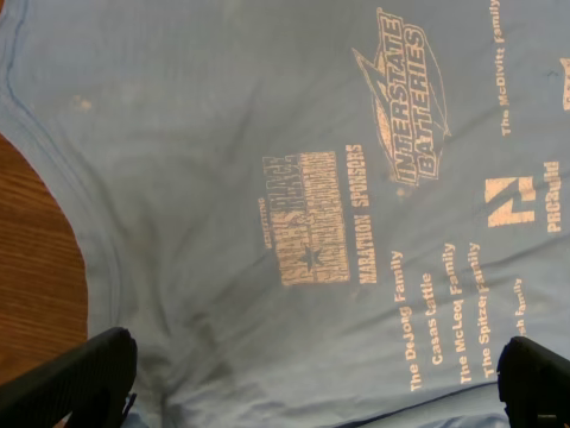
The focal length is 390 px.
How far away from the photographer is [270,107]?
25.1 cm

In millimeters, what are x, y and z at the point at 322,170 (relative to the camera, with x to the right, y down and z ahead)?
(25, -29, 256)

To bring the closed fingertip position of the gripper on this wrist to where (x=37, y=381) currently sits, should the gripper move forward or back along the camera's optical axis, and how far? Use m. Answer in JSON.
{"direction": "back", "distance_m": 0.025}

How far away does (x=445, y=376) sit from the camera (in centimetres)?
27.1

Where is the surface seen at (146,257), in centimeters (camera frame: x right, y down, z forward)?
(-8.7, 2.8, 25.3)

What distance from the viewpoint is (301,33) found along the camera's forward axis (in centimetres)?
25.0

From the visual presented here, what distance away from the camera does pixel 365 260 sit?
265 mm

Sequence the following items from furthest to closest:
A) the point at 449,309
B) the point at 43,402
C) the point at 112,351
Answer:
the point at 449,309 → the point at 112,351 → the point at 43,402

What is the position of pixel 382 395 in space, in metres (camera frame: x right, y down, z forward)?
(0.070, 0.129, 0.267)

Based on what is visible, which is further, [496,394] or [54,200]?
[496,394]

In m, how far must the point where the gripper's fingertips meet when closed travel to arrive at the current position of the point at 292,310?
0.171

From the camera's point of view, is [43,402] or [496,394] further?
[496,394]

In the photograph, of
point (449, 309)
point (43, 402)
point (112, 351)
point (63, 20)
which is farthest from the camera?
point (449, 309)

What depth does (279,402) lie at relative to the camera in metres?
0.262

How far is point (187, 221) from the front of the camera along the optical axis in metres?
0.255

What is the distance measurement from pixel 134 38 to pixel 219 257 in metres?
0.144

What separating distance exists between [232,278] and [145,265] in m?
0.055

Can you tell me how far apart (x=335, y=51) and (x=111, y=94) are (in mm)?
143

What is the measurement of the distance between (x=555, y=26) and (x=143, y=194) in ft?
1.015

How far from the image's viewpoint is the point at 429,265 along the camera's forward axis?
0.878 ft

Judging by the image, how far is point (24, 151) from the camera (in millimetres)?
245

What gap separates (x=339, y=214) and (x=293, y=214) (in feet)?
0.100

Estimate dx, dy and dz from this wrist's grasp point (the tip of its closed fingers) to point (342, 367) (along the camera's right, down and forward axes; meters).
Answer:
(0.032, 0.074, 0.171)

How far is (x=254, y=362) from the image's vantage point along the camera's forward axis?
261mm

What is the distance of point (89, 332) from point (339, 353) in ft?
0.534

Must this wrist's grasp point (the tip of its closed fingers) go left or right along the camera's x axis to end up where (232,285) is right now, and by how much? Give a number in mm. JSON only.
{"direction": "left", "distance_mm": 42}

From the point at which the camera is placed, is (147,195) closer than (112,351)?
No
